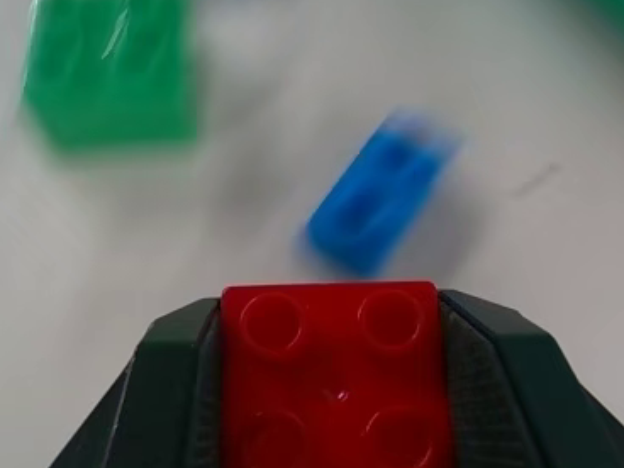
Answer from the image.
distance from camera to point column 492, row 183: 151 millimetres
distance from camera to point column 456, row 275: 141 millimetres
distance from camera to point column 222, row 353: 89 millimetres
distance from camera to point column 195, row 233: 148 millimetres
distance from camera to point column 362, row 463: 85 millimetres
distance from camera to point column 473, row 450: 78 millimetres
